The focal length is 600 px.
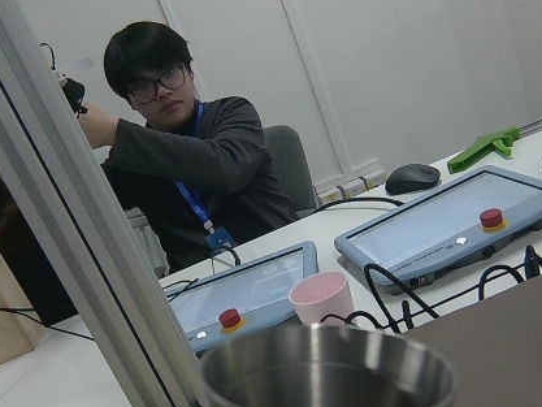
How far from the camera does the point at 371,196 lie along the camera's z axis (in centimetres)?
114.7

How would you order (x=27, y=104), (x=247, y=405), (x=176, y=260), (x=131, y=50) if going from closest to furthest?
1. (x=247, y=405)
2. (x=27, y=104)
3. (x=131, y=50)
4. (x=176, y=260)

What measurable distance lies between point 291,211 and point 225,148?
30.0 cm

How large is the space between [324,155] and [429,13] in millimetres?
661

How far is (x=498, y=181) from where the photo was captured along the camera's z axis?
3.098ft

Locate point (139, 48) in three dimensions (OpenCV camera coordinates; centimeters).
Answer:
(-28.2, -33.0, 132.5)

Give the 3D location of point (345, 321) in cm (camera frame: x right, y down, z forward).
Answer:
(7.9, 12.7, 64.0)

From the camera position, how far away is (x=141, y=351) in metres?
0.48

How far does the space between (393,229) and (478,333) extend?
1.456ft

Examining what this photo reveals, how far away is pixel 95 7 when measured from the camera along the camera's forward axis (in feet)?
7.18

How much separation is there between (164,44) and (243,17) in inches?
38.77

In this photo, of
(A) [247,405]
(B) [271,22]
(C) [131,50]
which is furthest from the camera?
(B) [271,22]

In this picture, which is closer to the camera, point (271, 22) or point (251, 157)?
point (251, 157)

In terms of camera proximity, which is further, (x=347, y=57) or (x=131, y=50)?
(x=347, y=57)

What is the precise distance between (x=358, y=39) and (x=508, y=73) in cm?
63.5

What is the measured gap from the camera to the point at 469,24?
2.40m

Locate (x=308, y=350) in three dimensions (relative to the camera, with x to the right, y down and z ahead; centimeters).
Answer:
(1.1, 4.4, 17.8)

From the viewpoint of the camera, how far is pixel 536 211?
0.80m

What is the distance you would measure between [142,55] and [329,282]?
795 millimetres

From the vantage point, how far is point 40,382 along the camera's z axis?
0.98 meters

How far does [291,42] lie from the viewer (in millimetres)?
2316

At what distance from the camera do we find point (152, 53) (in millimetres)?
1333

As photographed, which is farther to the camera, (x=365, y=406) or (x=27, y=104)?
(x=27, y=104)
